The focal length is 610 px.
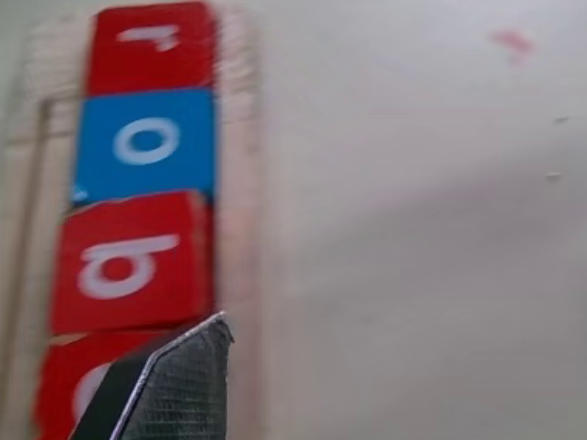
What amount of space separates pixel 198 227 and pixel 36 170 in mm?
48

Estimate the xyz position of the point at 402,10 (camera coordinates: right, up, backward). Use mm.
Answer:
(33, 62, -184)

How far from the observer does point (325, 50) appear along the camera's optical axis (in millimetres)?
177

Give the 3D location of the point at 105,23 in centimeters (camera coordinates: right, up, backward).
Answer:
(-4.8, 5.1, -17.0)

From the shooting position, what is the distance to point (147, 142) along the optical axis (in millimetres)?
146

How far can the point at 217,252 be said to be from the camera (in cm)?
13.7

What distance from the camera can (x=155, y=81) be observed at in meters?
0.157

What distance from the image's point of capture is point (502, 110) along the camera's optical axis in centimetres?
16.2

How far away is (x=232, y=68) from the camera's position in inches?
6.56

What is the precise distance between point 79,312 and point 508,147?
0.109m

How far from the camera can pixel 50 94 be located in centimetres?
16.7

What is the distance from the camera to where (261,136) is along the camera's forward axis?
159 millimetres

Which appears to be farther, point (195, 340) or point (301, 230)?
point (301, 230)

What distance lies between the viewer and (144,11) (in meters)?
0.172

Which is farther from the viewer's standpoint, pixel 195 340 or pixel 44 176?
pixel 44 176

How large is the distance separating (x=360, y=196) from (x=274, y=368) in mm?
48

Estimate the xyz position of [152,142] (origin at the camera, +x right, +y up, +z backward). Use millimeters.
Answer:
(-32, 17, -146)

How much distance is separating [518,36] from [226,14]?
0.275 feet

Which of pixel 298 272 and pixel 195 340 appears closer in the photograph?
pixel 195 340

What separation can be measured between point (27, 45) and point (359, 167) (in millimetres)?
101

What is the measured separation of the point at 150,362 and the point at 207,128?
80 mm
